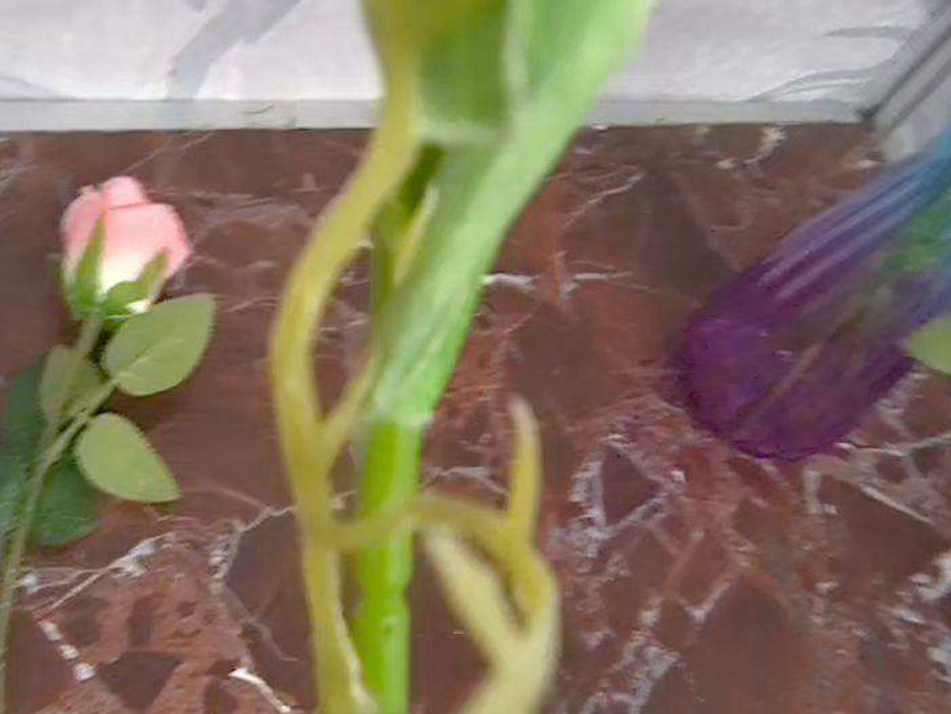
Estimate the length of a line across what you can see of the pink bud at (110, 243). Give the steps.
True size ~ 5.3 cm
Opposite edges: (62, 250), (185, 233)
Size in the image = sqrt((185 - 62)**2 + (250 - 233)**2) = 124 px
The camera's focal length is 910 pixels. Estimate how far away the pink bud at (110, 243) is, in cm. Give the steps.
Depth = focal length * true size / size in the image = 910 * 5.3 / 124 = 38.9 cm
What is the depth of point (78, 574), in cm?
37.3
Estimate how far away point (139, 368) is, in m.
0.397
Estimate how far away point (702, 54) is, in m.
0.668
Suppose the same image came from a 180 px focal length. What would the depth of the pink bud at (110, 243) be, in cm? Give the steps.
Depth = focal length * true size / size in the image = 180 * 5.3 / 124 = 7.7 cm
